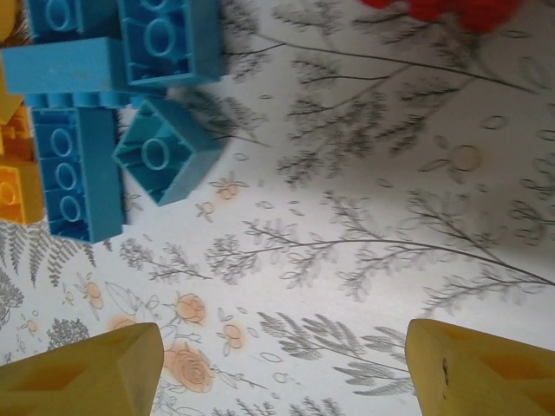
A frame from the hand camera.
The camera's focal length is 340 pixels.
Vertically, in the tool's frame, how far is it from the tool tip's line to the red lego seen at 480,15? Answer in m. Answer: 0.081 metres up relative to the gripper axis.
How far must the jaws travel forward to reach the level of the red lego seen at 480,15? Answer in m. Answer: I'd say 0.038 metres.
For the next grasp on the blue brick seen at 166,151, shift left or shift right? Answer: It's left for the blue brick seen at 166,151.
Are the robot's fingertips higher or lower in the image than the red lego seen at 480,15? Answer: The robot's fingertips are lower in the image.
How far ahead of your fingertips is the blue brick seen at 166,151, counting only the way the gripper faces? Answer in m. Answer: 0.063 metres.
